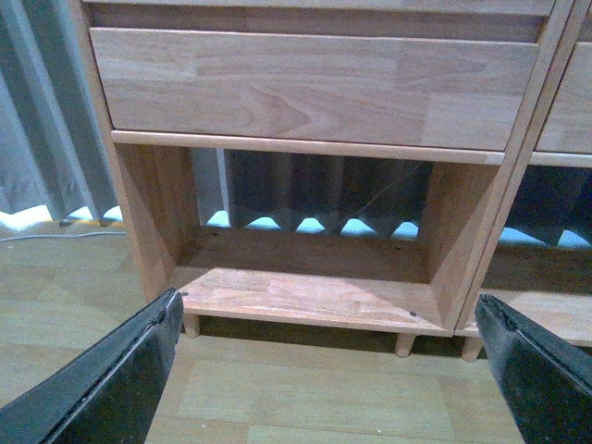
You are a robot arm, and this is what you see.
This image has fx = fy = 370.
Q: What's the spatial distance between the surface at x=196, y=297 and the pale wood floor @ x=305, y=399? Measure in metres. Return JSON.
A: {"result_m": 0.291}
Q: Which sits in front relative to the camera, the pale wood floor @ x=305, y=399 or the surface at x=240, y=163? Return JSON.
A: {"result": "pale wood floor @ x=305, y=399"}
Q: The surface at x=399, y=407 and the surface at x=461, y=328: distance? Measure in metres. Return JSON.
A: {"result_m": 0.183}
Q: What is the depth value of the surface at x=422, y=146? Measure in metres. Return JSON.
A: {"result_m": 0.491}
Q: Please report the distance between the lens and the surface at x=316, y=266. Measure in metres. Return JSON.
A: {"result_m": 0.843}
